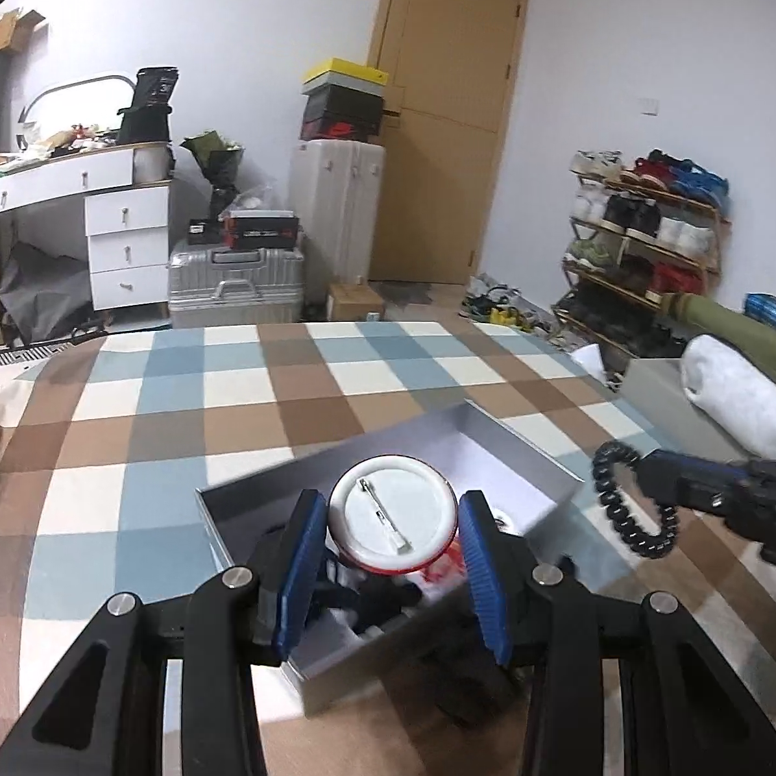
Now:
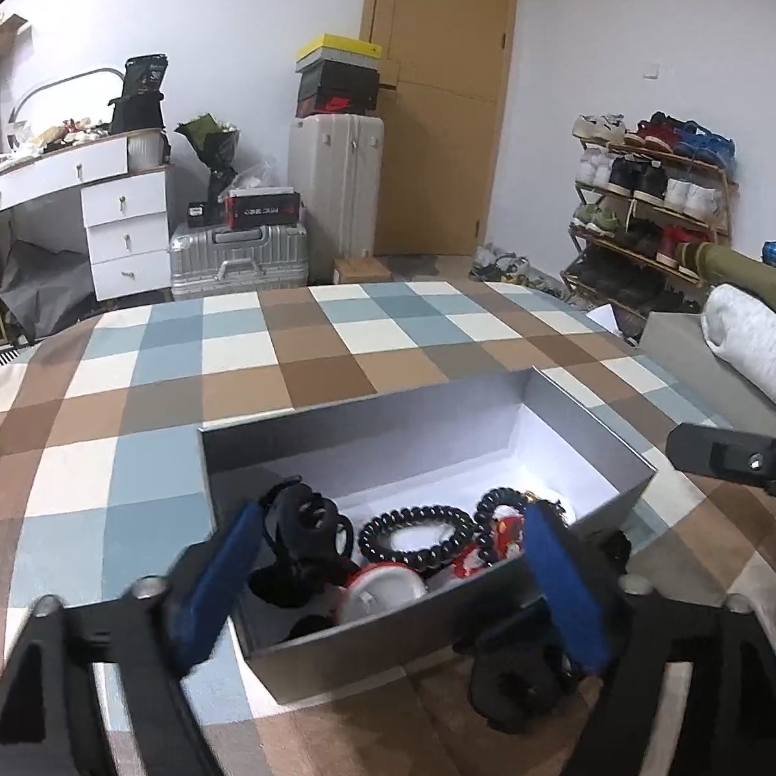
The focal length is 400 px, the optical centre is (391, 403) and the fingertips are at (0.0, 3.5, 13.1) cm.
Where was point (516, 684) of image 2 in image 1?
[473, 686]
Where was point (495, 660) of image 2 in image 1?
[454, 668]
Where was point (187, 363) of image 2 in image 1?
[190, 395]
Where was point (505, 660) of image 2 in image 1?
[463, 667]
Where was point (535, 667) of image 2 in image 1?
[489, 672]
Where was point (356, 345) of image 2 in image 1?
[349, 386]
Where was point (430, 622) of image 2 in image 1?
[400, 639]
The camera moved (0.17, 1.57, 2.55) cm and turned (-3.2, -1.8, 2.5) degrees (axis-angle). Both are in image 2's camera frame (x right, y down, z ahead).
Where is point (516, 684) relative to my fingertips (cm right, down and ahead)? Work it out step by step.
Same point in image 1: (473, 686)
Lens distortion: too large to triangulate
Estimated depth ≈ 10.9 cm
Right of the camera ≈ 4.4 cm
Down from the camera ≈ 9.8 cm
Offset = (right, down, depth) − fingertips = (4.4, 9.8, 10.9) − (0.0, 3.5, 13.1) = (4.4, 6.3, -2.2) cm
If I closed now, would that point be between the fingertips? no
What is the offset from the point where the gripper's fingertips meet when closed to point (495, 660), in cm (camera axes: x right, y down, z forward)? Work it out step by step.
Same point in image 1: (454, 668)
Lens distortion: too large to triangulate
Estimated depth ≈ 11.5 cm
Right of the camera ≈ 3.6 cm
Down from the camera ≈ 9.0 cm
Offset = (right, down, depth) − fingertips = (3.6, 9.0, 11.5) − (0.0, 3.5, 13.1) = (3.6, 5.5, -1.6) cm
If I closed now, would that point be between the fingertips? no
